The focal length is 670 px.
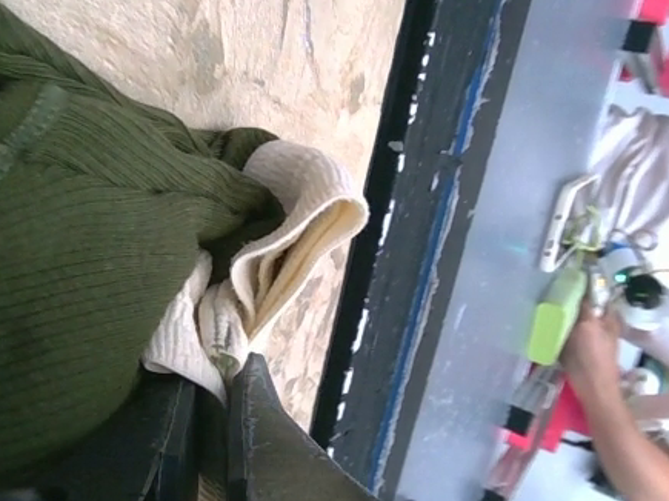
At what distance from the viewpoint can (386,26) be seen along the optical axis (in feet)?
0.73

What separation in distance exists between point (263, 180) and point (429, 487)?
397mm

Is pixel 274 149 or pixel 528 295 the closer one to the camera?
pixel 274 149

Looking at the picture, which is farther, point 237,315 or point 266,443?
point 237,315

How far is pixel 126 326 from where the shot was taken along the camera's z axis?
0.347 feet

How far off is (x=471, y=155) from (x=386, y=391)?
121mm

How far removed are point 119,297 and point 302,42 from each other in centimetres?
10.0

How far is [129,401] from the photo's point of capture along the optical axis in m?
0.11

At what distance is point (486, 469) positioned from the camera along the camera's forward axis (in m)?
0.75

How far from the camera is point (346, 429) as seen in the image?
29.7 cm

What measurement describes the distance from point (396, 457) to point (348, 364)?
0.12 m

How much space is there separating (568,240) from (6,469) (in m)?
0.65

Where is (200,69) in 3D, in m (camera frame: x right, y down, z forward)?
(-0.029, -0.039, 0.142)

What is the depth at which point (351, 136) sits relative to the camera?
0.729 feet

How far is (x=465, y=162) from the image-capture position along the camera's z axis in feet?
1.05

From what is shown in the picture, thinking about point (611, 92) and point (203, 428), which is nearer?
point (203, 428)

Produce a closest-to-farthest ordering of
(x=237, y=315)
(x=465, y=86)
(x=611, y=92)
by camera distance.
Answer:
(x=237, y=315) < (x=465, y=86) < (x=611, y=92)

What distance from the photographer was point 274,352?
21.5 cm

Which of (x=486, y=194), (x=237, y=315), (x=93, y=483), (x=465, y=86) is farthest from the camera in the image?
(x=486, y=194)

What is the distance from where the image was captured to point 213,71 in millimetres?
147

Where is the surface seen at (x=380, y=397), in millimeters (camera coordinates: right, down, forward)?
(21, 71, 326)

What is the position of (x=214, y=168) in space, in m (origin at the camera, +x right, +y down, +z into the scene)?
(-0.023, -0.016, 0.126)

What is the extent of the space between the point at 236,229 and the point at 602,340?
0.87 metres
